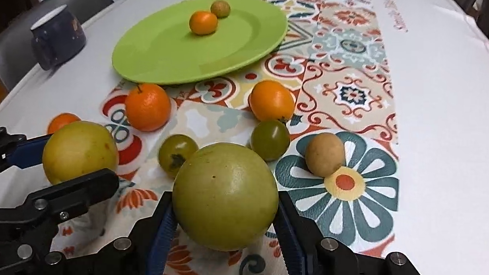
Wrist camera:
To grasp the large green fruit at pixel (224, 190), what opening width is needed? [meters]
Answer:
0.045 meters.
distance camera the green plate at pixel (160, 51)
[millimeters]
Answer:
291 millimeters.
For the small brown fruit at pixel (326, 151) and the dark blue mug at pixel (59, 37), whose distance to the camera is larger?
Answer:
The dark blue mug.
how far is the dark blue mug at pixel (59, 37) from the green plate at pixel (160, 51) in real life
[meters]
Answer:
0.204 meters.
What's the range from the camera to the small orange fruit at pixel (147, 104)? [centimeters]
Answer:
19.0 centimeters.
